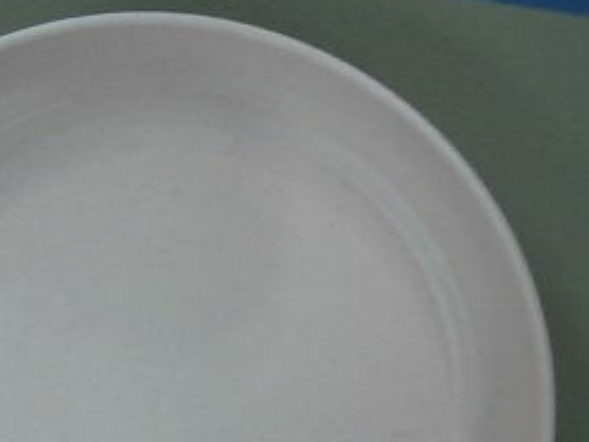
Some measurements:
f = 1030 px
1. please estimate depth for the surface at (283, 272)
I need it in centimetres.
The distance from the camera to the surface at (283, 272) is 27.6 centimeters.
2. Find the depth of the surface at (83, 12). I need it in centimetres.
The surface at (83, 12) sits 28.3 centimeters from the camera.
3. What distance separates the surface at (83, 298) from the camera (centimetres)?
The range from the camera to the surface at (83, 298) is 28.1 centimeters.
